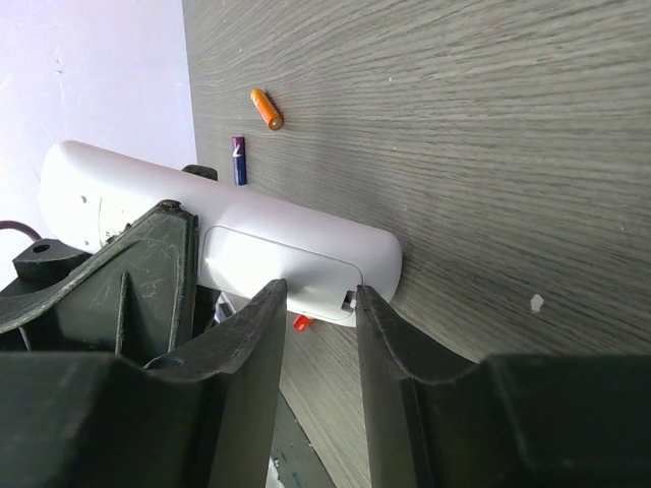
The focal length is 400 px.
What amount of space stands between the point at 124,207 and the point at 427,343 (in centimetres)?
11.5

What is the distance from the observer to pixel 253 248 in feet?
0.472

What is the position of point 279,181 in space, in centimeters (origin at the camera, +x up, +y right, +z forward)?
(4.4, -3.4, 28.1)

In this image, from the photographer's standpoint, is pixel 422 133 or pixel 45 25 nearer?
pixel 422 133

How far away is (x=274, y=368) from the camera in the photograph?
113mm

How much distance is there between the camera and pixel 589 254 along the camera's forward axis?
0.303 ft

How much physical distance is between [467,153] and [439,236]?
1.20 inches

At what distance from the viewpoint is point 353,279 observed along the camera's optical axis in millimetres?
145

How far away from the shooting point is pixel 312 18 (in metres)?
0.202

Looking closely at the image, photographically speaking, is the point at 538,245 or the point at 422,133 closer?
the point at 538,245

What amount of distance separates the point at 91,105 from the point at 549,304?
652mm

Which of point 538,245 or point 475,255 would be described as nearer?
point 538,245

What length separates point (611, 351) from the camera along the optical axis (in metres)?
0.091

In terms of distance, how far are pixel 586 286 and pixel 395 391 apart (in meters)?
0.062

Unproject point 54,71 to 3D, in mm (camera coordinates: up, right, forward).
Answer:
(237, -375, 542)

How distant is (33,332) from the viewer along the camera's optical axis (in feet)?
0.514

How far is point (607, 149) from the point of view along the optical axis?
8.6 centimetres

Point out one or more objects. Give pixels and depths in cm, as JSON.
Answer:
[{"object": "remote control", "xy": [254, 239], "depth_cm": 14.4}]
